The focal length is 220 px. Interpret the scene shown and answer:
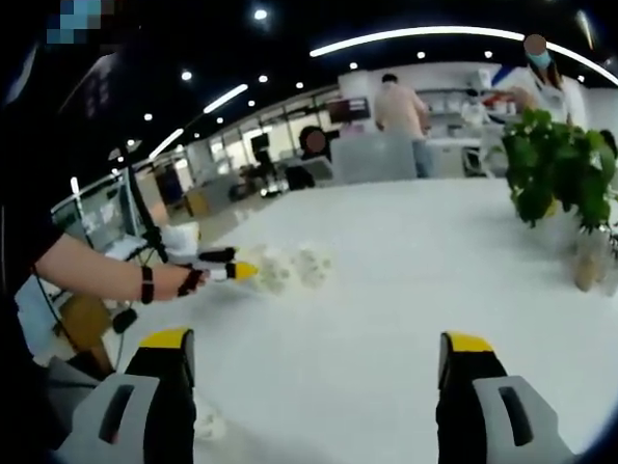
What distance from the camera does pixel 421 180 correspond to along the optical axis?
939 mm

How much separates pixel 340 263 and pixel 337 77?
18.672ft

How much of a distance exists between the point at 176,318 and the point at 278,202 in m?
0.812

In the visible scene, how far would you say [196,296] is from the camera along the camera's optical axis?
0.495m

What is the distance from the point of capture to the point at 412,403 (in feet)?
0.563

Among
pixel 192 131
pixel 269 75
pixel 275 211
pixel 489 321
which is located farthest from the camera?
pixel 192 131

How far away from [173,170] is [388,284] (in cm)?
642.2

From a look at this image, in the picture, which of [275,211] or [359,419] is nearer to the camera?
[359,419]

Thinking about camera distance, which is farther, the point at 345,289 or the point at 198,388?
the point at 345,289

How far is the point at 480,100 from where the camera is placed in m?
2.891

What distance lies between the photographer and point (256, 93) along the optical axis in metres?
4.982

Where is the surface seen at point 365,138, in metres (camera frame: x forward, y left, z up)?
(1.042, -0.286, 0.484)

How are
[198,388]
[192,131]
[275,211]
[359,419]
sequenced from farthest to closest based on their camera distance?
[192,131] > [275,211] > [198,388] > [359,419]

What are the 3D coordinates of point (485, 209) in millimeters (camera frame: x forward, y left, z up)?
(523, -549, 75)

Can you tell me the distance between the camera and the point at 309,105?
17.217 ft

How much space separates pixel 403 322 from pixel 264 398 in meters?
0.227

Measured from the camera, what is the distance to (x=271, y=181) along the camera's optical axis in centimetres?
562.5

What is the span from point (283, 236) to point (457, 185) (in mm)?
748

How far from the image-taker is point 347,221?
692 millimetres

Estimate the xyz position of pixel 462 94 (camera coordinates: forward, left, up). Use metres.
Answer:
(3.146, -3.234, 2.958)

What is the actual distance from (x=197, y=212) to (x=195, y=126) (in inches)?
95.65

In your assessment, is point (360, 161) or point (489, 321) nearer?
point (489, 321)

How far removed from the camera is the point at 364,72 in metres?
4.017
